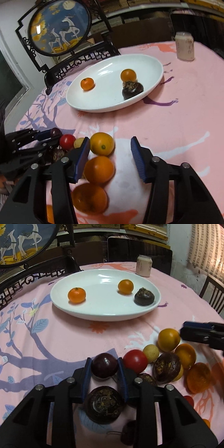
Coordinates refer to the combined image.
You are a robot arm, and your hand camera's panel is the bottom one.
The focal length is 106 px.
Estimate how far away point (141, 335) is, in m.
0.17
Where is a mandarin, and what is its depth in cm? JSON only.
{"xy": [76, 295], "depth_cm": 19.7}
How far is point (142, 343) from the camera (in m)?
0.16
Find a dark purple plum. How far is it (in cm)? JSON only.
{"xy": [104, 365], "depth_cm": 10.4}
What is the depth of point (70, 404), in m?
0.06
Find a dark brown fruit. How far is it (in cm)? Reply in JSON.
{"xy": [144, 296], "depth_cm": 20.7}
